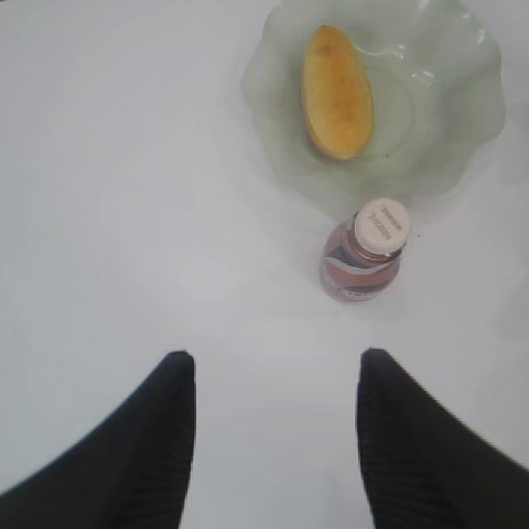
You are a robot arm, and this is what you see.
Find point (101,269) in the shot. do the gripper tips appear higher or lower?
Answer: lower
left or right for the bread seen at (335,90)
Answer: right
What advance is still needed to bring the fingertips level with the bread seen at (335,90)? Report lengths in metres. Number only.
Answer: 0.360
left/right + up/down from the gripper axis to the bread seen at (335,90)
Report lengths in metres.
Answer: right 0.052, up 0.032
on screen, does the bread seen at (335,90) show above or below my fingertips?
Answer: above
